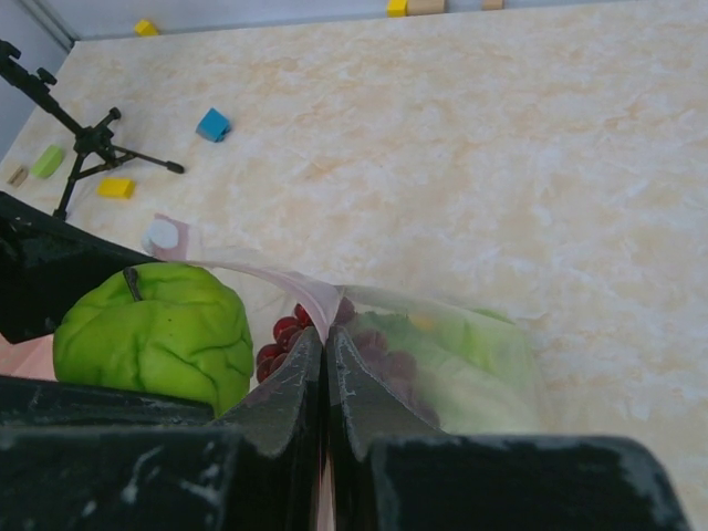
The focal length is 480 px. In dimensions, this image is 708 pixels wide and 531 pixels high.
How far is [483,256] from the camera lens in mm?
461

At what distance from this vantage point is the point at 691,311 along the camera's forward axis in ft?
1.292

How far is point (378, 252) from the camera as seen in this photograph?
19.37 inches

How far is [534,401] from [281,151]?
0.399m

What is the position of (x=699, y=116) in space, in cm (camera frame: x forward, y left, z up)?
(46.7, -33.2, 14.3)

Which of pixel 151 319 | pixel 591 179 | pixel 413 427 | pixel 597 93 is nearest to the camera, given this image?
pixel 413 427

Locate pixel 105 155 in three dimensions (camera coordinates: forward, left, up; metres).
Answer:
(0.628, 0.334, 0.148)

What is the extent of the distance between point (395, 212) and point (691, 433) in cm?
31.2

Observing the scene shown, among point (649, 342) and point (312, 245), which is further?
point (312, 245)

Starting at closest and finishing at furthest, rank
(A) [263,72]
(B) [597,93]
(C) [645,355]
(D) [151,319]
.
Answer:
(D) [151,319] < (C) [645,355] < (B) [597,93] < (A) [263,72]

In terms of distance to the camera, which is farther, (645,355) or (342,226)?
(342,226)

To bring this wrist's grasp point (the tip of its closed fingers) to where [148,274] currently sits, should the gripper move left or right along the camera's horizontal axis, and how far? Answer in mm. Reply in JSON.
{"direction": "left", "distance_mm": 67}

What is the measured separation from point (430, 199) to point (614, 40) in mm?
276

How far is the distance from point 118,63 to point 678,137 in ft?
2.611

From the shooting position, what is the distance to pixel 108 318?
153 millimetres

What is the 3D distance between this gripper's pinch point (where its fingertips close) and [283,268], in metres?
0.371

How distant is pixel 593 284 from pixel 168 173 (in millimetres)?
518

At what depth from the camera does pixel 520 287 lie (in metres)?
0.439

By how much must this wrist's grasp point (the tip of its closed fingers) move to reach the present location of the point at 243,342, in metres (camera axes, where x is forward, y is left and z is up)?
(0.023, 0.031, -0.006)

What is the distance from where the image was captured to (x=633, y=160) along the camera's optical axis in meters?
0.465

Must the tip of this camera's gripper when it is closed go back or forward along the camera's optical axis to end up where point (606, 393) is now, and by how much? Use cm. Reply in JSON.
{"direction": "forward", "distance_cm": 23.5}

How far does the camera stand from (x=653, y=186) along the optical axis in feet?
1.471

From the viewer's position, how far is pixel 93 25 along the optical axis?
0.843 meters

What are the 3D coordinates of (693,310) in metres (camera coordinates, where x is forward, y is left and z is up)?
(0.394, -0.276, -0.037)

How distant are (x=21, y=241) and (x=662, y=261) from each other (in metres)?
0.459

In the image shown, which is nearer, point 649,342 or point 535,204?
point 649,342

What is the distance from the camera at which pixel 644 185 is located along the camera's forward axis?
45.1 cm
